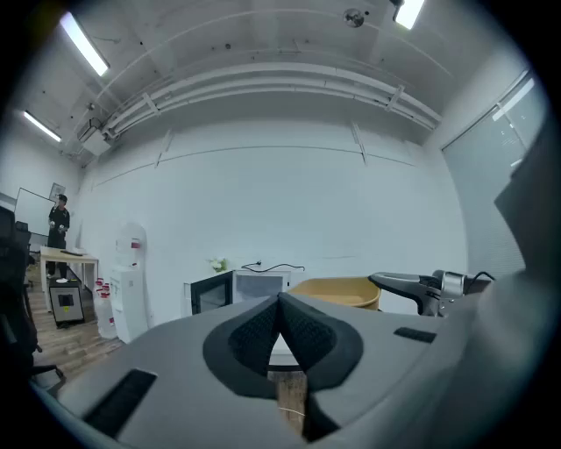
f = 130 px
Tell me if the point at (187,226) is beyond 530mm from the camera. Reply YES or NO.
YES

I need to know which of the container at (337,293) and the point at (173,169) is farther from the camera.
point at (173,169)

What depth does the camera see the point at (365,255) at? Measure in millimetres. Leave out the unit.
1111

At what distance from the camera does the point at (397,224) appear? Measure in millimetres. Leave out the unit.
1188

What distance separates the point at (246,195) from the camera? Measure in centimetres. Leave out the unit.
124.6

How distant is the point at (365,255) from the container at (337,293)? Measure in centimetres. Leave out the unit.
115.3

